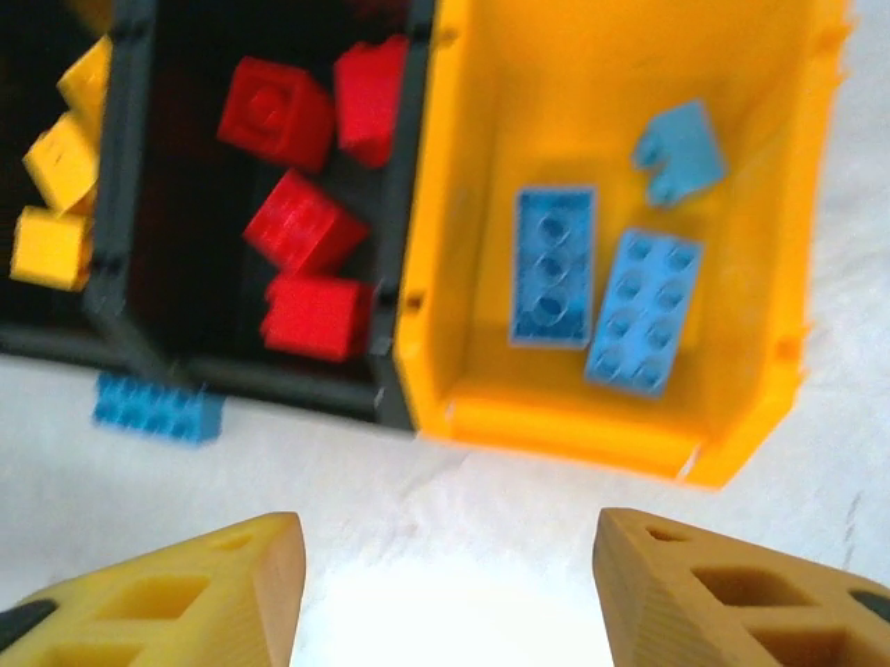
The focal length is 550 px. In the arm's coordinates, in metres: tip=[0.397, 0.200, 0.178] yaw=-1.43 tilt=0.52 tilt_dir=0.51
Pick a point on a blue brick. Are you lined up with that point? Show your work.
Blue brick: at (654, 277)
Where the gripper would land: (509, 432)
Error right in the picture ~ 0.057 m
Error up in the picture ~ 0.061 m
Picture right, in the arm's axes = (cos(yaw), sin(yaw)) = (cos(-1.43), sin(-1.43)) = (0.140, -0.990)
Picture up, in the arm's axes = (-sin(yaw), cos(yaw)) = (0.990, 0.140)
Move = error right * picture right + error up * picture up = 0.057 * (0.140, -0.990) + 0.061 * (0.990, 0.140) = (0.068, -0.048) m
Goal = tip + move = (0.397, 0.200) + (0.068, -0.048) = (0.465, 0.152) m
Distance to move = sqrt(0.068**2 + (-0.048)**2) = 0.083 m
Lined up (within 0.02 m)? 0.083 >= 0.02, so no
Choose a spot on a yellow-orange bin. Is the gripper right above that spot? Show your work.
Yellow-orange bin: at (545, 91)
Where the gripper would land: (509, 432)
Error right in the picture ~ 0.016 m
Error up in the picture ~ 0.147 m
Picture right, in the arm's axes = (cos(yaw), sin(yaw)) = (cos(-1.43), sin(-1.43)) = (0.140, -0.990)
Picture up, in the arm's axes = (-sin(yaw), cos(yaw)) = (0.990, 0.140)
Move = error right * picture right + error up * picture up = 0.016 * (0.140, -0.990) + 0.147 * (0.990, 0.140) = (0.148, 0.005) m
Goal = tip + move = (0.397, 0.200) + (0.148, 0.005) = (0.545, 0.205) m
Distance to move = sqrt(0.148**2 + 0.005**2) = 0.148 m
Lined up (within 0.02 m)? 0.148 >= 0.02, so no
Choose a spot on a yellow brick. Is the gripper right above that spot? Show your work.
Yellow brick: at (53, 243)
Where the gripper would land: (509, 432)
Error right in the picture ~ -0.226 m
Error up in the picture ~ 0.088 m
Picture right, in the arm's axes = (cos(yaw), sin(yaw)) = (cos(-1.43), sin(-1.43)) = (0.140, -0.990)
Picture up, in the arm's axes = (-sin(yaw), cos(yaw)) = (0.990, 0.140)
Move = error right * picture right + error up * picture up = -0.226 * (0.140, -0.990) + 0.088 * (0.990, 0.140) = (0.055, 0.236) m
Goal = tip + move = (0.397, 0.200) + (0.055, 0.236) = (0.452, 0.436) m
Distance to move = sqrt(0.055**2 + 0.236**2) = 0.242 m
Lined up (within 0.02 m)? 0.242 >= 0.02, so no
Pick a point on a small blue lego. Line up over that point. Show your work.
Small blue lego: at (677, 145)
Where the gripper would land: (509, 432)
Error right in the picture ~ 0.065 m
Error up in the picture ~ 0.109 m
Picture right, in the arm's axes = (cos(yaw), sin(yaw)) = (cos(-1.43), sin(-1.43)) = (0.140, -0.990)
Picture up, in the arm's axes = (-sin(yaw), cos(yaw)) = (0.990, 0.140)
Move = error right * picture right + error up * picture up = 0.065 * (0.140, -0.990) + 0.109 * (0.990, 0.140) = (0.117, -0.049) m
Goal = tip + move = (0.397, 0.200) + (0.117, -0.049) = (0.514, 0.151) m
Distance to move = sqrt(0.117**2 + (-0.049)**2) = 0.127 m
Lined up before moving (within 0.02 m)? 0.127 >= 0.02, so no
